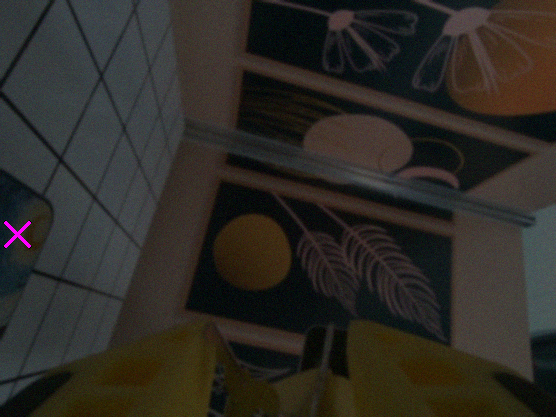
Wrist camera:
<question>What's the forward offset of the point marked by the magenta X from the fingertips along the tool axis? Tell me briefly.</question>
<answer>Approximately 7.0 cm.</answer>
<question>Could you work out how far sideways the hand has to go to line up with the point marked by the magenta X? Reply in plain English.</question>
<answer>Roughly 12.4 cm left for the point marked by the magenta X.</answer>
